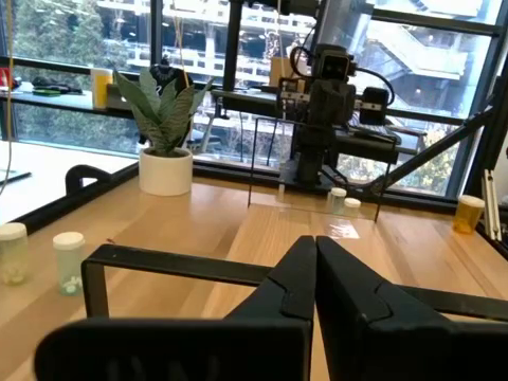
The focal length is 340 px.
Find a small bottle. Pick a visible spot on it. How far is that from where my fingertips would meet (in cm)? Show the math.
Where the fingertips would meet: at (316, 254), depth ≈ 11.0 cm
Small bottle: at (68, 241), depth ≈ 33.6 cm
Forward = object depth − fingertip depth = 33.6 − 11.0 = 22.6 cm
Right of the fingertips ≈ -22.4 cm
Down from the fingertips ≈ 2.8 cm
Total distance = √(forward² + right² + down²) = √(22.6² + (-22.4)² + 2.8²) = 31.9 cm
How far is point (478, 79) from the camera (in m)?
2.148
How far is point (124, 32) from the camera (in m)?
2.085
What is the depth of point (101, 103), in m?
1.726
